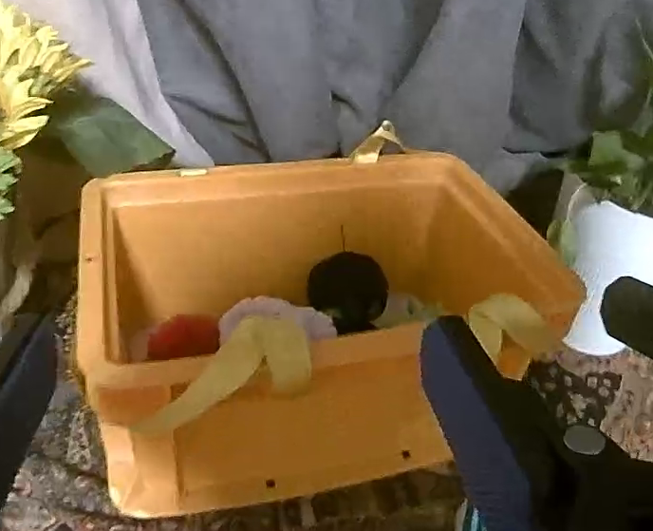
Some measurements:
From the camera's point of view, is the spot at (124, 197) more than 0.7 m away? Write 1 for yes and 0 for no.
0
From the camera's point of view, is the spot at (457, 413) more than 0.2 m away? Write 1 for yes and 0 for no.
0
From the camera's point of view, is the spot at (83, 314) more than 0.2 m away? Write 1 for yes and 0 for no.
1
From the camera's point of view, is the spot at (465, 407) more than 0.2 m away? Write 1 for yes and 0 for no.
0
From the camera's point of view, is the spot at (565, 402) more than 0.7 m away? Write 1 for yes and 0 for no.
0
